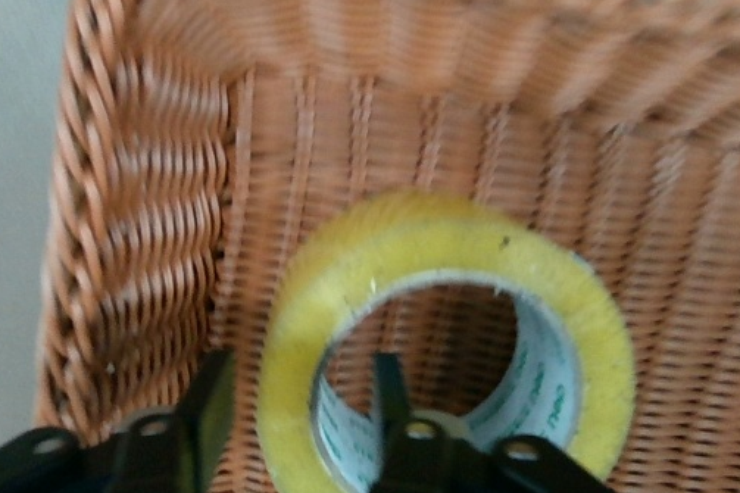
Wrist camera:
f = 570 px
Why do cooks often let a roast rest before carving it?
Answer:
So it keeps more of its juices.
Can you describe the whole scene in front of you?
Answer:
I'm looking down into a brown woven basket with a large roll of yellowish tape lying in it. The roll's pale inner core has green printing on it, and my dark gripper fingers reach in from the bottom of the view. A plain grey surface is visible beyond the basket on the left.
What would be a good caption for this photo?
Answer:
A roll of yellow tape in a woven basket, seen from above a robot gripper.
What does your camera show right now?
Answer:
It shows a thick roll of yellowish tape inside a brown wicker-style basket, with my black gripper at the bottom edge.
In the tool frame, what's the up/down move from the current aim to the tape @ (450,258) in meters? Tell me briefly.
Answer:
A correction of 0.044 meters up.
